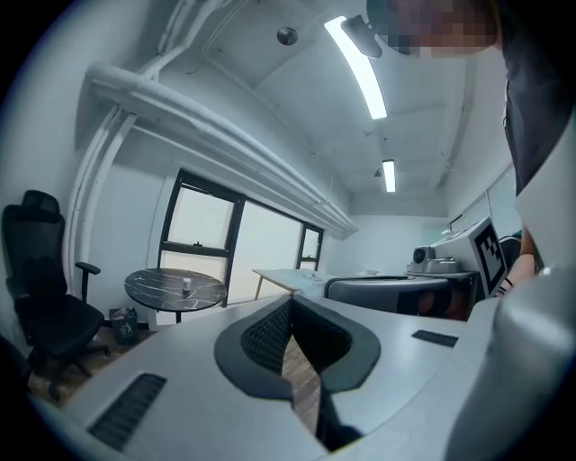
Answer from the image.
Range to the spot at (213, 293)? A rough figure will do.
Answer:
88 centimeters
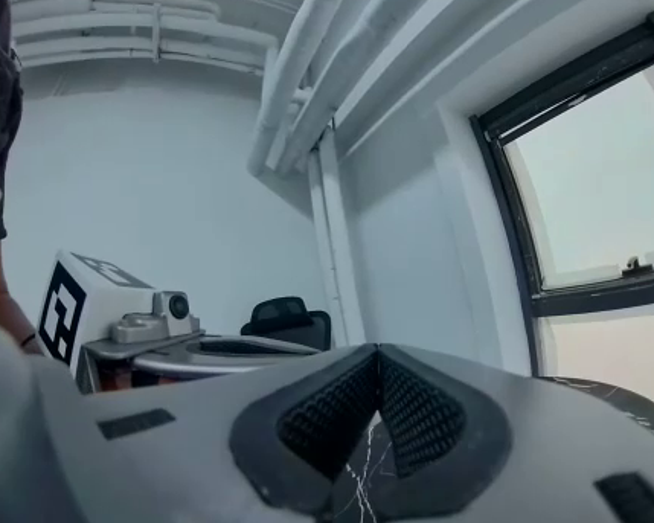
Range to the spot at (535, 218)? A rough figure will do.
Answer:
69 centimeters
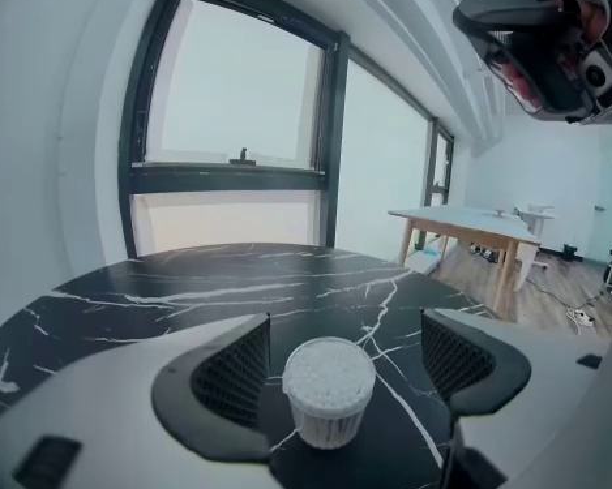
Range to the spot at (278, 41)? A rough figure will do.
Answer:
67 centimeters
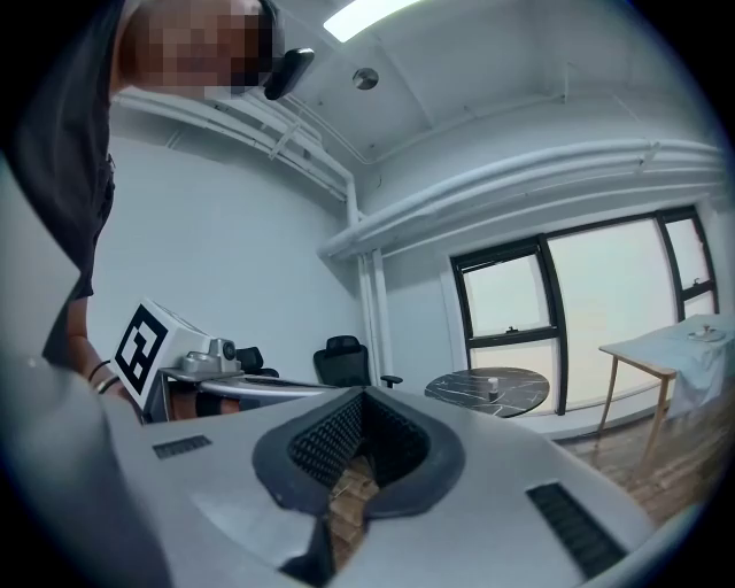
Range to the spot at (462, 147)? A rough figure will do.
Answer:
124 centimeters
